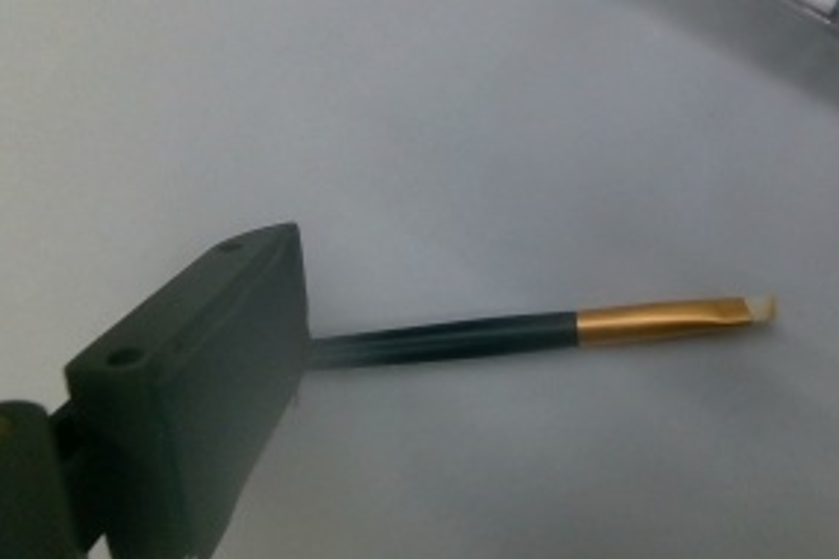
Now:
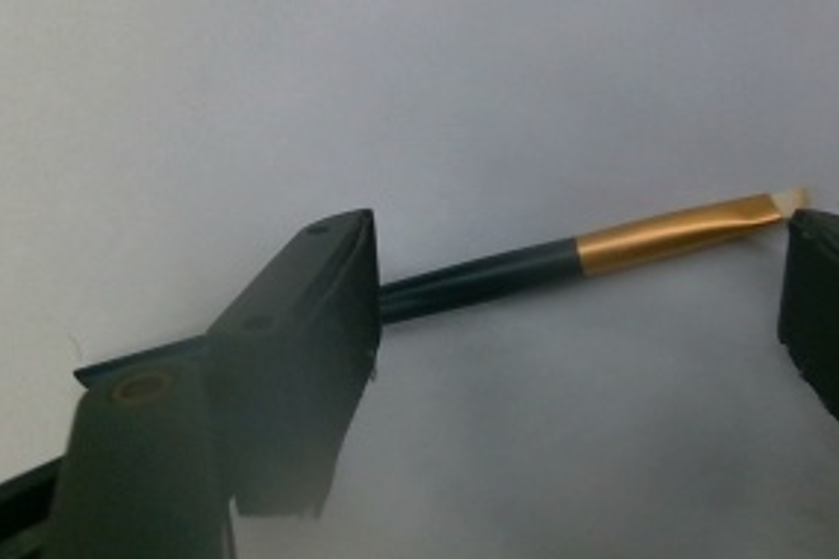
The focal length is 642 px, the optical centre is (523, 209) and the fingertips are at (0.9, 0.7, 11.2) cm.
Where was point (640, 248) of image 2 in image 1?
[625, 330]
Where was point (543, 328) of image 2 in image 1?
[522, 389]
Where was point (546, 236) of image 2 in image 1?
[524, 311]
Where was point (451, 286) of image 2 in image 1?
[417, 343]
